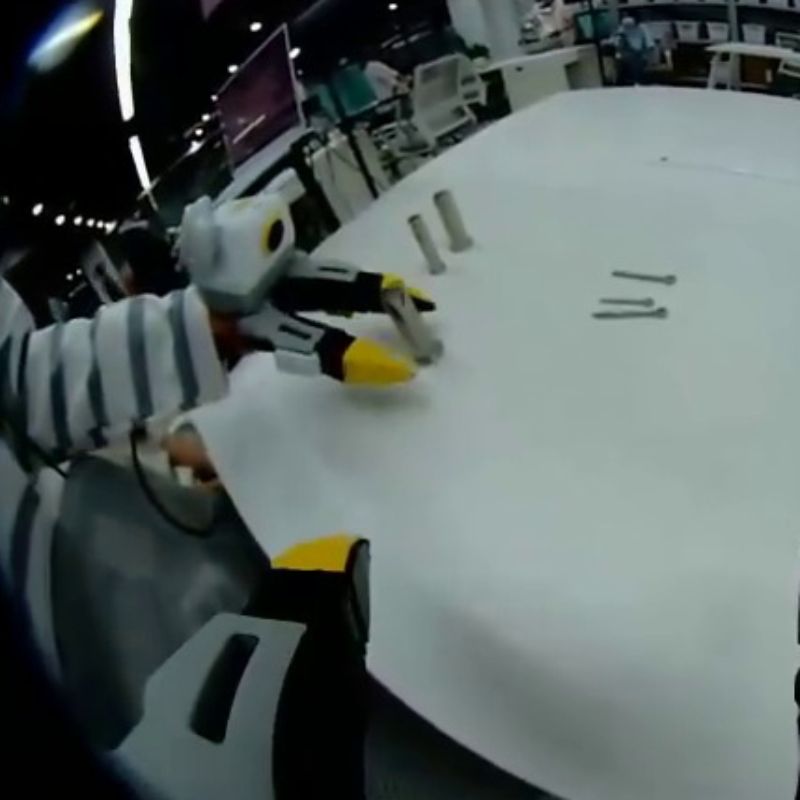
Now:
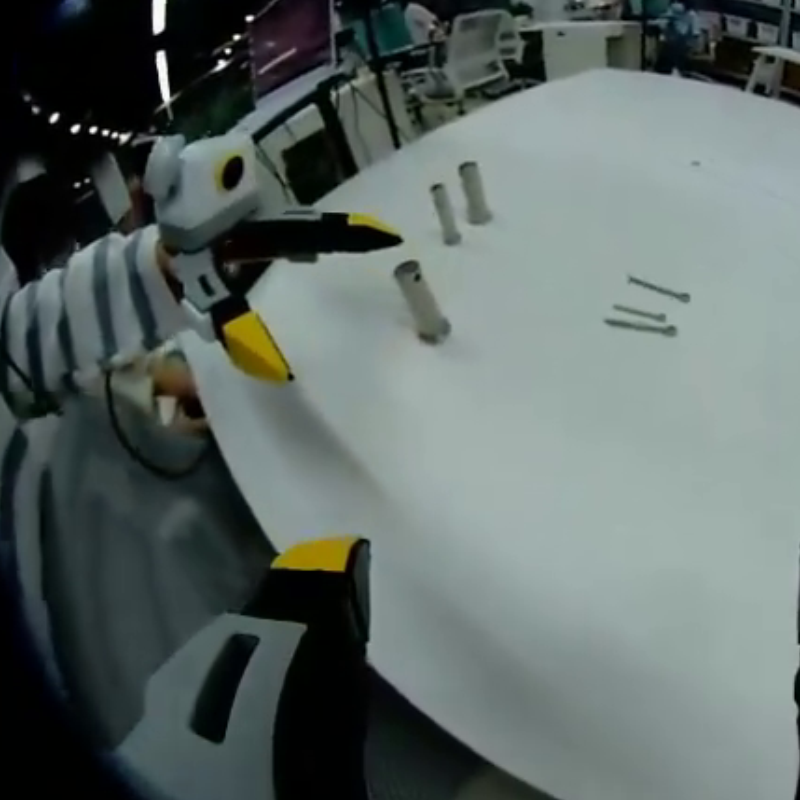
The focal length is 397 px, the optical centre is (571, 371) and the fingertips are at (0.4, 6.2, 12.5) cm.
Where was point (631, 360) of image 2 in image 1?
[623, 351]
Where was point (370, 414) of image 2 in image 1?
[371, 443]
